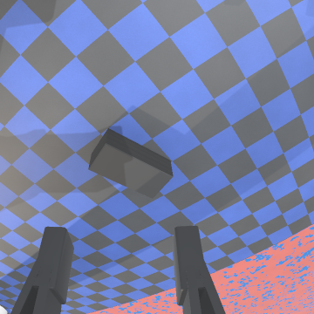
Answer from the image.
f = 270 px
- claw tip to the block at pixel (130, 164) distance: 0.079 meters
